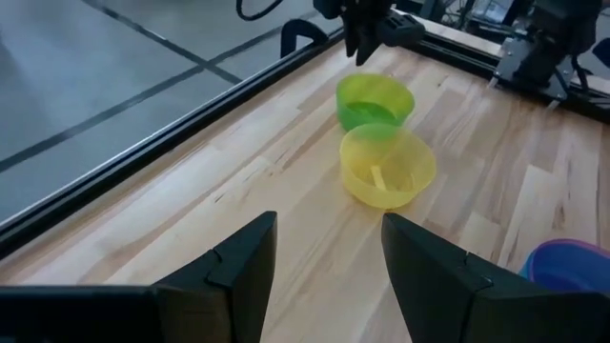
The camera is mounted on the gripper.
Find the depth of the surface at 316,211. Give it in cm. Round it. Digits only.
37
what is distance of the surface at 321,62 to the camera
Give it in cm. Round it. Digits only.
59
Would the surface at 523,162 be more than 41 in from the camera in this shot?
No
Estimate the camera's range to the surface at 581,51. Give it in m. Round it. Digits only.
0.50
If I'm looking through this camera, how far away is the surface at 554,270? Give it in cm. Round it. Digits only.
31
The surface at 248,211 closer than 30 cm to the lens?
No
